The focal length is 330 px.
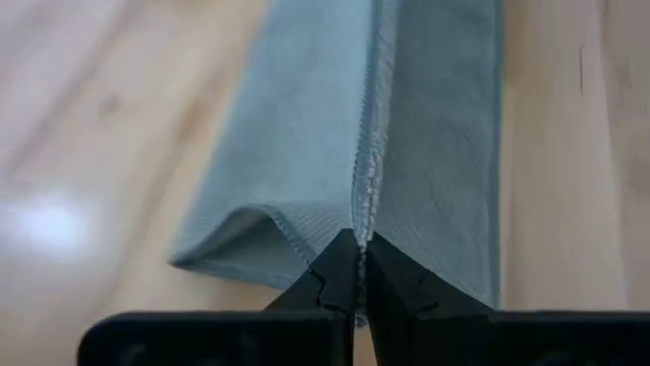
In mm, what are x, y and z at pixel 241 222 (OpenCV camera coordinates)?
(-43, 18, 163)

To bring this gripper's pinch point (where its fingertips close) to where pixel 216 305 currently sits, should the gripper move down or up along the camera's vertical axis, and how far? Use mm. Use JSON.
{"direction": "down", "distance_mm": 37}

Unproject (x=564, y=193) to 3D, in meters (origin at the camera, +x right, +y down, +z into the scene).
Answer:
(0.116, 0.004, 0.159)

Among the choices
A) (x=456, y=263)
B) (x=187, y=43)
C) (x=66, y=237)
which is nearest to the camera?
(x=456, y=263)

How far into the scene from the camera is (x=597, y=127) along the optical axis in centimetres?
17.3

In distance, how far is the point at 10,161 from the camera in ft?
0.703

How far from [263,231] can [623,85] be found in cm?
21.3

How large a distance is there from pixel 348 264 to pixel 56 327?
16.9 cm

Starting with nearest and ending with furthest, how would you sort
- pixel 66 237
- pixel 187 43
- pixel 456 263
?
pixel 456 263 < pixel 66 237 < pixel 187 43

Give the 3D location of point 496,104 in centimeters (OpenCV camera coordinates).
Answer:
(9.5, -4.6, 18.4)

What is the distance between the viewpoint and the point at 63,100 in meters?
0.235

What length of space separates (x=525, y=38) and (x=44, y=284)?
0.313 m

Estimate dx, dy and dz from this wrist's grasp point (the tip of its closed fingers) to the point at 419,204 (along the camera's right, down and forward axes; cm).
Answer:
(3.2, -1.0, 4.2)

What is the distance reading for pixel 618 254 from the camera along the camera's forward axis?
14.4 cm

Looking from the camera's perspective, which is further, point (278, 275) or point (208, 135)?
point (208, 135)

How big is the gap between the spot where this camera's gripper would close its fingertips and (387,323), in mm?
39

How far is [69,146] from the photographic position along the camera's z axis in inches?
8.41

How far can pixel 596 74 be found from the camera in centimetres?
18.8

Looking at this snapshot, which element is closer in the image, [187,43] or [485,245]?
[485,245]

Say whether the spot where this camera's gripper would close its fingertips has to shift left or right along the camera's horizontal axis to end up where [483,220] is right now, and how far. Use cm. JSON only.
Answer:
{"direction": "right", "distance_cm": 6.3}

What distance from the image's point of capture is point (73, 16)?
0.281 meters

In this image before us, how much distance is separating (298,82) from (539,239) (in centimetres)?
15.5

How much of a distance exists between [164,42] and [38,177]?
0.128 meters

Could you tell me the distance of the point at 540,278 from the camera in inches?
5.64

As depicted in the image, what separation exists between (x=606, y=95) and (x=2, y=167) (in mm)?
370

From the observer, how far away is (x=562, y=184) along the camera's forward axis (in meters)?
0.161

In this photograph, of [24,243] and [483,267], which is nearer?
[483,267]
